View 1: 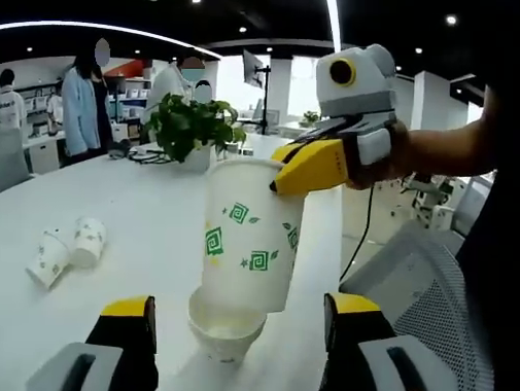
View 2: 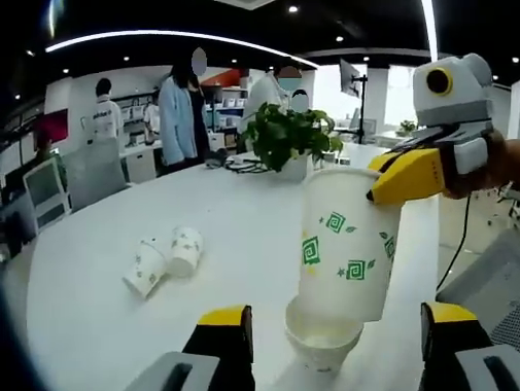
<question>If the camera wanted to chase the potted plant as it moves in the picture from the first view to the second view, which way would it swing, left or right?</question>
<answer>right</answer>
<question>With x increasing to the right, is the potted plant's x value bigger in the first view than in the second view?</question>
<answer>no</answer>
